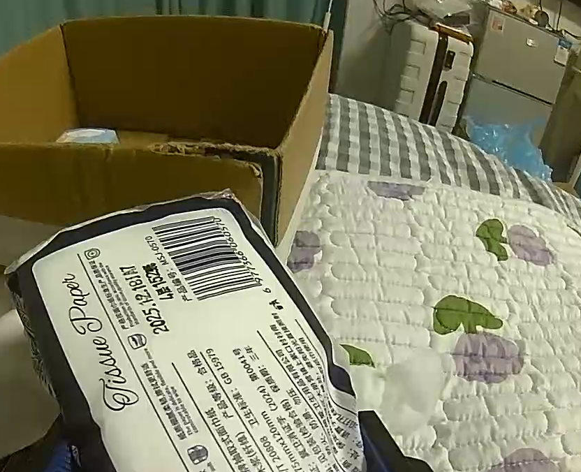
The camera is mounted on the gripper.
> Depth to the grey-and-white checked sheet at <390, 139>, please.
39.5 centimetres.
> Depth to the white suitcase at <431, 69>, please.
152.1 centimetres.
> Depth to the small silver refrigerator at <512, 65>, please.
146.1 centimetres.
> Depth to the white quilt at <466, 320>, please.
24.2 centimetres.
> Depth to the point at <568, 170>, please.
171.3 centimetres.
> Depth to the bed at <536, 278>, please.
27.7 centimetres.
